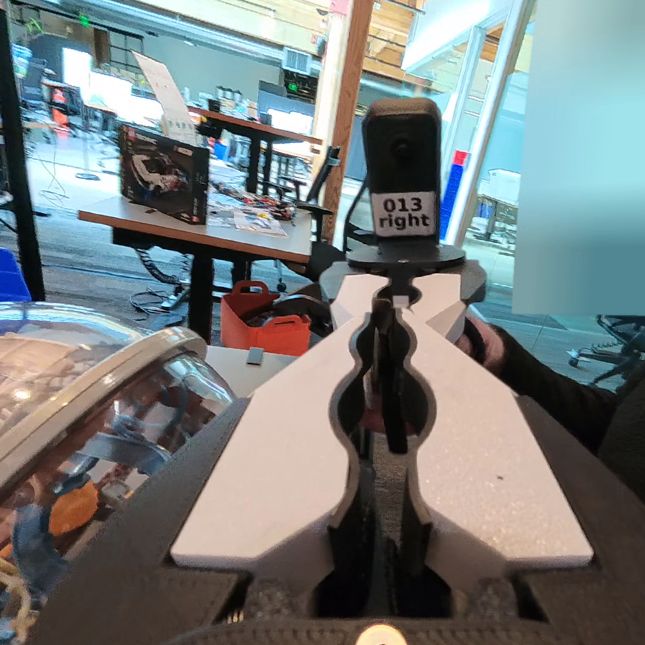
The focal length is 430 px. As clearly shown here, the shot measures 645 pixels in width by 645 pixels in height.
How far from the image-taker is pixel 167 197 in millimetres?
1711

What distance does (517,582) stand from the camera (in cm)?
5.4

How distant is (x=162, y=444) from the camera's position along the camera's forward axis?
187mm

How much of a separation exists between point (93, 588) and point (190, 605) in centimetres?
1.5

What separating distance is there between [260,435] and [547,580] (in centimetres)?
5.6

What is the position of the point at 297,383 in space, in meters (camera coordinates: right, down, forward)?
(-0.005, 0.015, 0.100)

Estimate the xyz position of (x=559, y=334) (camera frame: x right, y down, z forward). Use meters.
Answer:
(1.999, 0.110, 3.328)

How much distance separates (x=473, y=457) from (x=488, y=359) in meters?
0.23

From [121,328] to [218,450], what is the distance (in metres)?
0.13

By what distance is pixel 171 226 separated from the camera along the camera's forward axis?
5.222ft

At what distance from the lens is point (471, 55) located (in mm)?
4536

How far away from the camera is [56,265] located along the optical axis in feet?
9.49

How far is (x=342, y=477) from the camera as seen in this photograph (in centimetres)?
7.4

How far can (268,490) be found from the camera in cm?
7.4

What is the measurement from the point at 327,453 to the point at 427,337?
4.8 cm

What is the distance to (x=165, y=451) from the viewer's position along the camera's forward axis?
7.32 inches

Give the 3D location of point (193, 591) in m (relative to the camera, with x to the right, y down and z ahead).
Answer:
(-0.017, 0.038, 0.059)

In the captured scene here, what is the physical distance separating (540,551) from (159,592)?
5.5 cm
